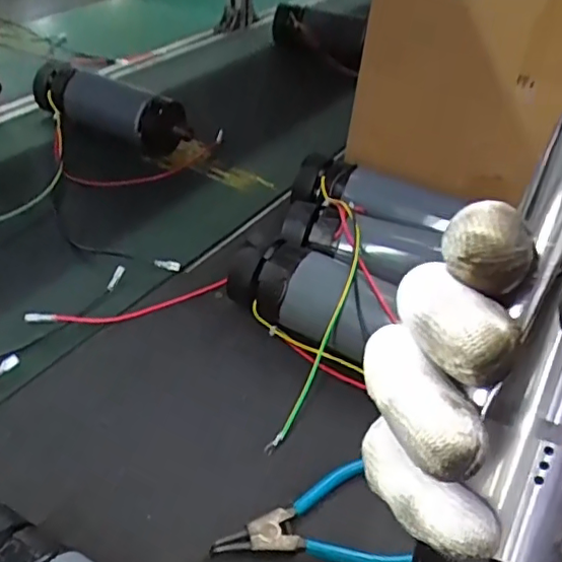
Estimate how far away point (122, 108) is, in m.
0.794
